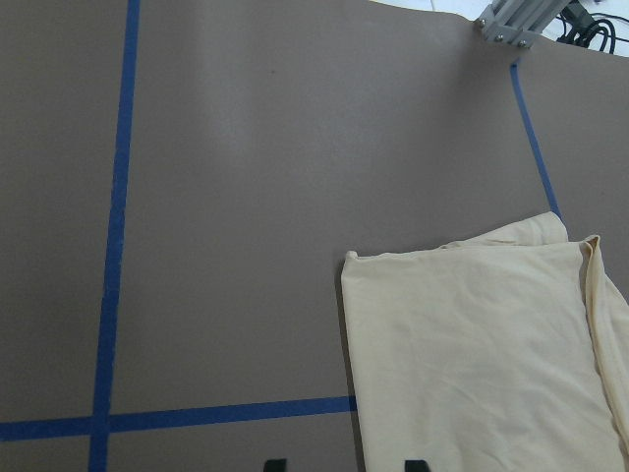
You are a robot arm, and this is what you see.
Question: Estimate, in the real 3D scene, the distance from the point at (501, 420) to the point at (92, 58). (in centimetres)
Answer: 41.9 centimeters

Question: Determine whether the point at (501, 420) is positioned at a distance of less than 80 centimeters from the camera. (Y/N)
Answer: Y

Question: How far away does the point at (10, 156) sit from the point where this was shot in centimetres?
Answer: 31.1 centimeters

